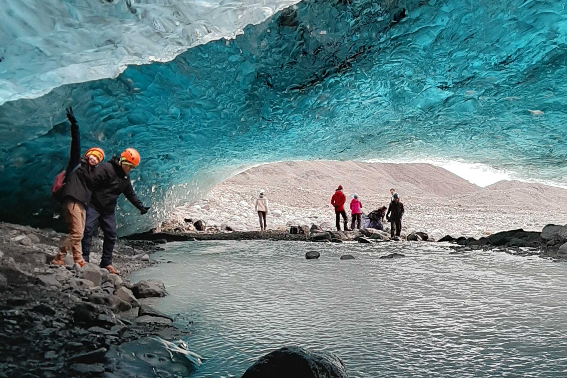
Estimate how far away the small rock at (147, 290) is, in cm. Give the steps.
Endpoints: (131, 290), (165, 288)
Physical size ≈ 33.2 cm
Apparent size = √((165 - 131)² + (290 - 288)²) = 34 px
Focal length ≈ 630 px
Depth = focal length · physical size / apparent size = 630 · 33.2 / 34 = 615.2 cm
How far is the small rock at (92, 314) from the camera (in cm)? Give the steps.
Endpoints: (72, 316), (115, 316)
Physical size ≈ 29.3 cm
Apparent size = 115 - 72 = 43 px
Depth = focal length · physical size / apparent size = 630 · 29.3 / 43 = 429.3 cm
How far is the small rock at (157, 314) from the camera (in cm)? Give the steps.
Endpoints: (137, 317), (173, 320)
Physical size ≈ 29.6 cm
Apparent size = √((173 - 137)² + (320 - 317)²) = 36 px
Depth = focal length · physical size / apparent size = 630 · 29.6 / 36 = 518.0 cm
